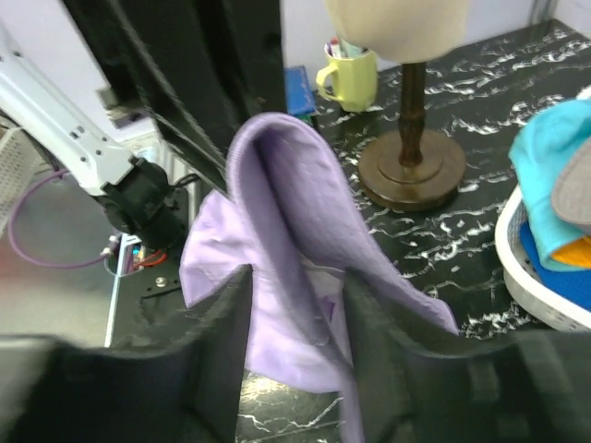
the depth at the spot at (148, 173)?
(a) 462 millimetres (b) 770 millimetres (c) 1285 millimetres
(a) 462 millimetres

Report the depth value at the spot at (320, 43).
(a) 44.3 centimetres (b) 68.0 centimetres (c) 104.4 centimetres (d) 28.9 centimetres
(b) 68.0 centimetres

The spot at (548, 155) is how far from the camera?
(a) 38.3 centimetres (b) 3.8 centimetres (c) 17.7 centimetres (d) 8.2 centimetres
(a) 38.3 centimetres

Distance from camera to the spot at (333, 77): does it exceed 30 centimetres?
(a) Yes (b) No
(a) Yes

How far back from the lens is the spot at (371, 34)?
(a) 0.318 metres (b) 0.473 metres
(a) 0.318 metres

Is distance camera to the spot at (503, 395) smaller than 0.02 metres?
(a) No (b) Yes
(a) No

